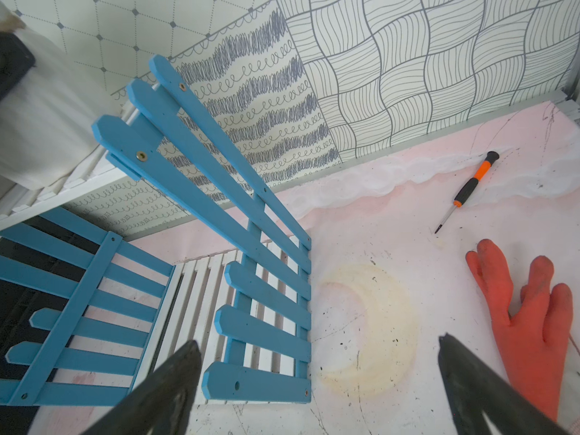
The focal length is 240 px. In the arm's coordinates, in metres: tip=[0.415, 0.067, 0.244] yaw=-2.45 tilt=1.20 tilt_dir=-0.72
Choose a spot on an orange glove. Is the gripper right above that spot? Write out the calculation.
Orange glove: at (531, 336)
Spot straight below the gripper: (397, 405)
Error right in the picture ≈ 0.132 m
Error up in the picture ≈ 0.043 m
Picture right, in the arm's axes = (cos(yaw), sin(yaw)) = (cos(-2.45), sin(-2.45)) = (-0.770, -0.638)
Picture up, in the arm's axes = (-sin(yaw), cos(yaw)) = (0.638, -0.770)
Move = error right × picture right + error up × picture up = 0.132 × (-0.770, -0.638) + 0.043 × (0.638, -0.770) = (-0.074, -0.117) m
New position = tip + move = (0.415, 0.067) + (-0.074, -0.117) = (0.341, -0.050) m
Length of the move = √((-0.074)² + (-0.117)²) = 0.138 m
Lined up (within 0.02 m)? 0.138 ≥ 0.02, so no
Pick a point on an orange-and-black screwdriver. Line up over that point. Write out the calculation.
Orange-and-black screwdriver: at (492, 156)
Spot straight below the gripper: (397, 405)
Error right in the picture ≈ 0.190 m
Error up in the picture ≈ 0.263 m
Picture right, in the arm's axes = (cos(yaw), sin(yaw)) = (cos(-2.45), sin(-2.45)) = (-0.770, -0.638)
Picture up, in the arm's axes = (-sin(yaw), cos(yaw)) = (0.638, -0.770)
Move = error right × picture right + error up × picture up = 0.190 × (-0.770, -0.638) + 0.263 × (0.638, -0.770) = (0.021, -0.324) m
New position = tip + move = (0.415, 0.067) + (0.021, -0.324) = (0.436, -0.257) m
Length of the move = √(0.021² + (-0.324)²) = 0.325 m
Lined up already (within 0.02 m)? 0.325 ≥ 0.02, so no
